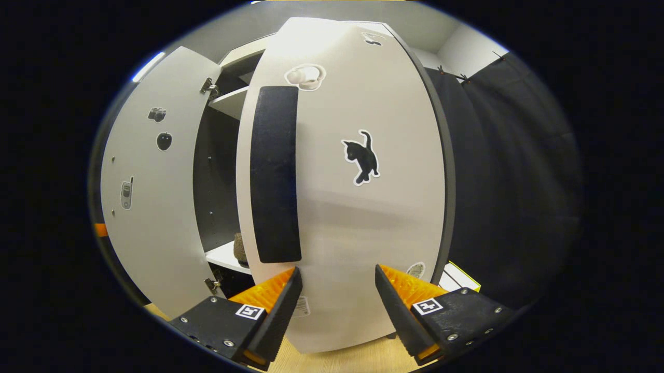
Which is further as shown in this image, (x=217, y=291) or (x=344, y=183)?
(x=217, y=291)

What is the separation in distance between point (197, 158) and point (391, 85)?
44.6 cm

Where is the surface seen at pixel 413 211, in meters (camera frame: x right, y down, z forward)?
(0.099, 0.029, 0.185)

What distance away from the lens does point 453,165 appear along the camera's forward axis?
0.197 metres

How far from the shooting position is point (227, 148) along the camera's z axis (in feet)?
1.409

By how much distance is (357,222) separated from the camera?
172 mm

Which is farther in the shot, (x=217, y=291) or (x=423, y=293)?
(x=217, y=291)

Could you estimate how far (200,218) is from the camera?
31.5 centimetres

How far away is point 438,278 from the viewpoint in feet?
0.661

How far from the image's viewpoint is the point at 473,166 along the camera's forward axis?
57.3cm

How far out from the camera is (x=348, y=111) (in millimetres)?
165

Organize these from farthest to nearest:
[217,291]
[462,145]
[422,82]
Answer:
[462,145]
[217,291]
[422,82]

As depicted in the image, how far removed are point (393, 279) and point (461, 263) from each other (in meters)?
0.795

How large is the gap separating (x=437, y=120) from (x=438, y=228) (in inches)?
7.07

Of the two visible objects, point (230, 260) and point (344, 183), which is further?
point (230, 260)

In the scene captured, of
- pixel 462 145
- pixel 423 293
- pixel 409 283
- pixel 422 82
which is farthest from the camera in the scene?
pixel 462 145

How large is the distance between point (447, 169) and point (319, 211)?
0.617 ft

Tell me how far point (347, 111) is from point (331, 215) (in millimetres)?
129

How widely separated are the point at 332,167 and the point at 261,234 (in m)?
0.099

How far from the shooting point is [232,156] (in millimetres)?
455

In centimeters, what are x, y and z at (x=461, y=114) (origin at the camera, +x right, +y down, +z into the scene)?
(69.1, -46.5, 59.9)

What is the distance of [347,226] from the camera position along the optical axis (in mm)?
170

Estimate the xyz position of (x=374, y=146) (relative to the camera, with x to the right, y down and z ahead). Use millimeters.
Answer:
(46, -55, 173)
